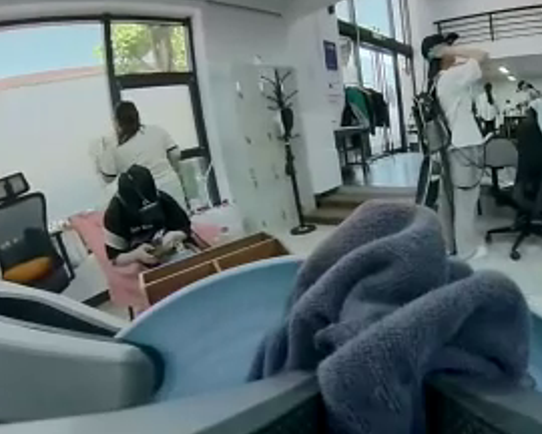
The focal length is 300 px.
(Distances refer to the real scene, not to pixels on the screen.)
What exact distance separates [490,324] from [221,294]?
0.103 metres

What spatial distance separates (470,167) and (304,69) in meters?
2.917

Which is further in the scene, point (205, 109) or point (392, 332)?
point (205, 109)

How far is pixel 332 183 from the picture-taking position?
3.843 meters

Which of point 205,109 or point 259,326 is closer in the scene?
point 259,326

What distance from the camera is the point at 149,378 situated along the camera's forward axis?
122 millimetres

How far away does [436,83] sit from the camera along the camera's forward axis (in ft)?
5.224

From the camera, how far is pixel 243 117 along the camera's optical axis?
10.039 ft

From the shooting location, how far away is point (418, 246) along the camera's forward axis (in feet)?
0.283

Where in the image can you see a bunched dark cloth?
[396,302]

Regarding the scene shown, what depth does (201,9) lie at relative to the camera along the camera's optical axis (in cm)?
306.3

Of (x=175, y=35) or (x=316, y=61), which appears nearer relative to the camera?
(x=175, y=35)

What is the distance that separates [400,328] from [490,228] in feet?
8.658

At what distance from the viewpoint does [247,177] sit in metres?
3.209

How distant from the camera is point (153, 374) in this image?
124 millimetres

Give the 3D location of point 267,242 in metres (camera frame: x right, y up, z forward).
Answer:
(-0.005, -0.035, 0.442)

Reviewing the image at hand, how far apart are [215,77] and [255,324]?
138.87 inches

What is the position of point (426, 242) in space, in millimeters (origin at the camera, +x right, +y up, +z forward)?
(48, -8, 87)
